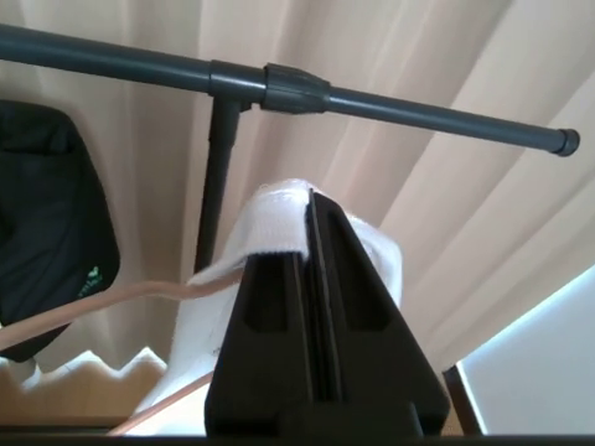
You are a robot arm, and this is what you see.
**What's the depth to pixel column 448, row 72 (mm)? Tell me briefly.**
Relative to the camera, pixel column 448, row 72 sits at a depth of 600 mm.

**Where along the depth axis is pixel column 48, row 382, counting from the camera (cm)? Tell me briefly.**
From where the picture was taken, pixel column 48, row 382 is about 119.0 cm away.

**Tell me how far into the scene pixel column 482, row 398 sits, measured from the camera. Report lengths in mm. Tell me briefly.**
In camera coordinates, pixel column 482, row 398 has a depth of 1405 mm.

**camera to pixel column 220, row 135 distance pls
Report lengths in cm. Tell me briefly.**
From the lens, pixel column 220, row 135 is about 33.1 cm away.

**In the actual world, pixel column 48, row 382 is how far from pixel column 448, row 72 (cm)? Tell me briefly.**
Measured point to point, pixel column 48, row 382 and pixel column 448, row 72 are 134.8 cm apart.

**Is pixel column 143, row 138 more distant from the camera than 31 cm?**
Yes

